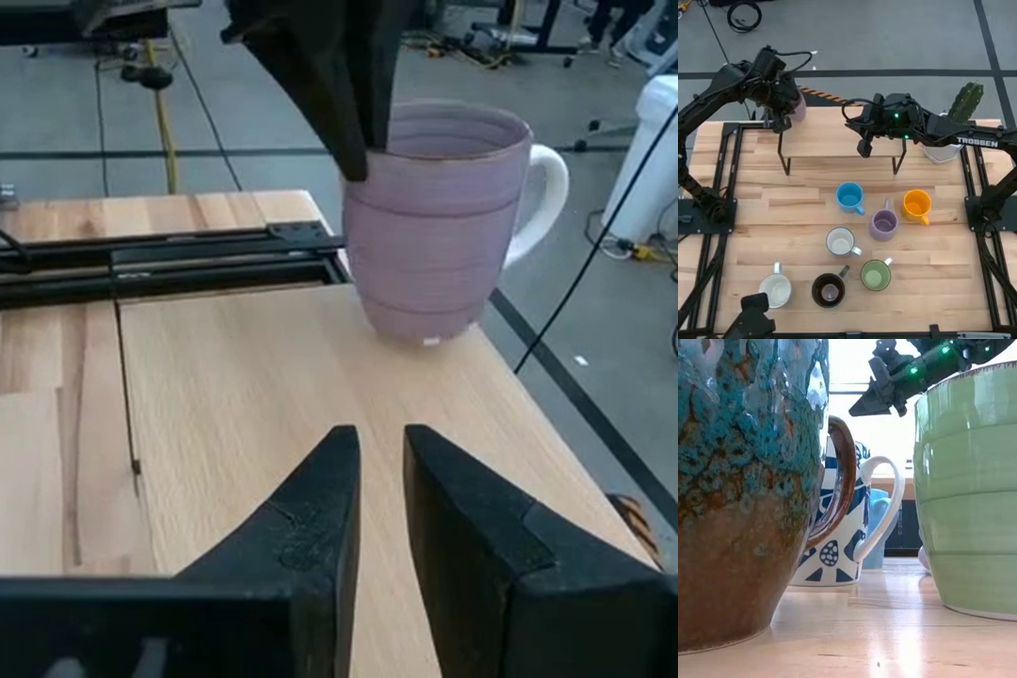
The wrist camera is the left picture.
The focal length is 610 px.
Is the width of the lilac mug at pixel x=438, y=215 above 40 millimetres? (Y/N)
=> Y
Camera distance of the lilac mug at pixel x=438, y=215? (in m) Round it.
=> around 0.25 metres
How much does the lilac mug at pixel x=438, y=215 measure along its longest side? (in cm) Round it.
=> around 12 centimetres
